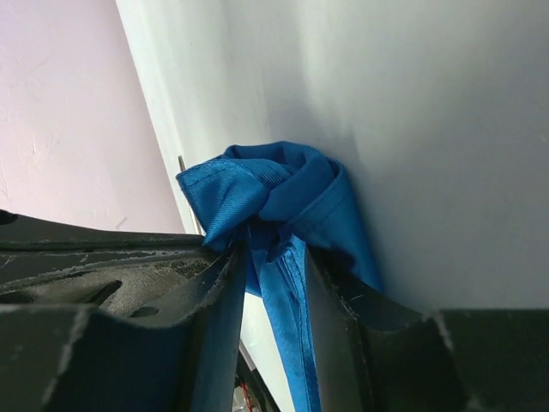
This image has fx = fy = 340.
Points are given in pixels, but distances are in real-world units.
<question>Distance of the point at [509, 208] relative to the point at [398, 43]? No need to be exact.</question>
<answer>I'd say 4 centimetres.</answer>
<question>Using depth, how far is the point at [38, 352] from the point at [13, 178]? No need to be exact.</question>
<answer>70 centimetres or so.</answer>
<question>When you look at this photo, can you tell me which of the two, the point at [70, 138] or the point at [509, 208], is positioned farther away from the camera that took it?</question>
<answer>The point at [70, 138] is farther.</answer>
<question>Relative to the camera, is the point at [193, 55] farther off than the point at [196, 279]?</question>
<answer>yes</answer>
